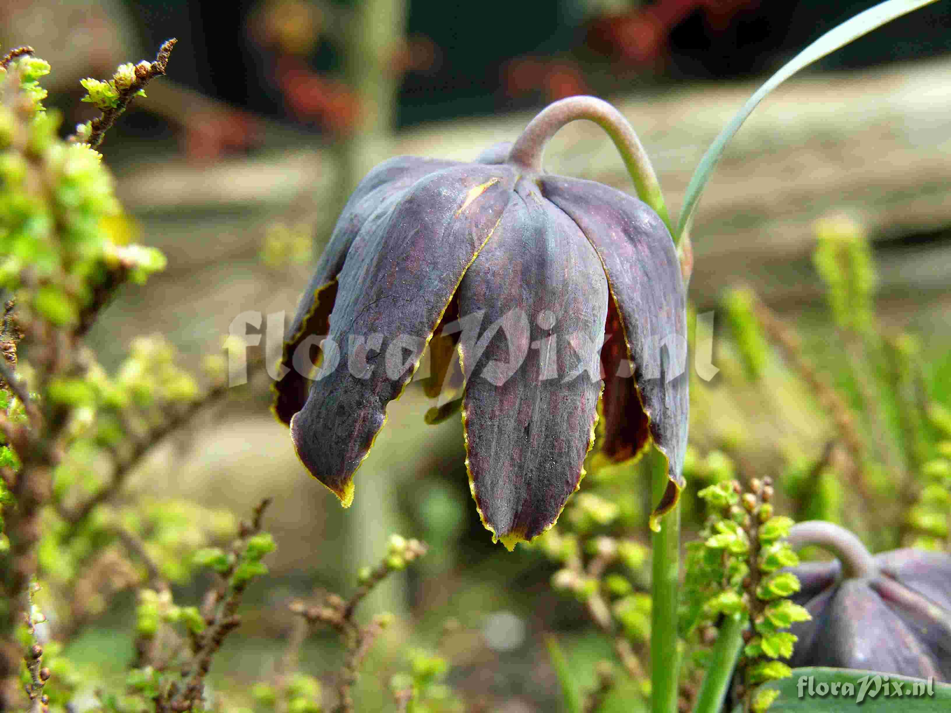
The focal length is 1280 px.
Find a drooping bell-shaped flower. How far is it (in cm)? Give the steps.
Position in the image: (494, 325)
Edge pixels: (285, 344), (685, 306)
Apparent size = sqrt((685 - 285)^2 + (344 - 306)^2) = 402 px
Physical size ≈ 3.2 cm
Depth = focal length * physical size / apparent size = 1280 * 3.2 / 402 = 10.2 cm
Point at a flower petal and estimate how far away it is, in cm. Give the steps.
Position in the image: (530, 366)
Edge pixels: (512, 546), (535, 186)
Apparent size = sqrt((535 - 512)^2 + (546 - 186)^2) = 361 px
Physical size ≈ 2.8 cm
Depth = focal length * physical size / apparent size = 1280 * 2.8 / 361 = 9.9 cm
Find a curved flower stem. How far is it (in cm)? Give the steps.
Position in the image: (614, 130)
Edge pixels: (533, 119), (656, 174)
Apparent size = sqrt((656 - 533)^2 + (174 - 119)^2) = 135 px
Physical size ≈ 1.2 cm
Depth = focal length * physical size / apparent size = 1280 * 1.2 / 135 = 11.4 cm
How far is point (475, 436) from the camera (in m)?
0.10
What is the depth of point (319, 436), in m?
0.10
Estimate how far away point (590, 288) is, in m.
0.10
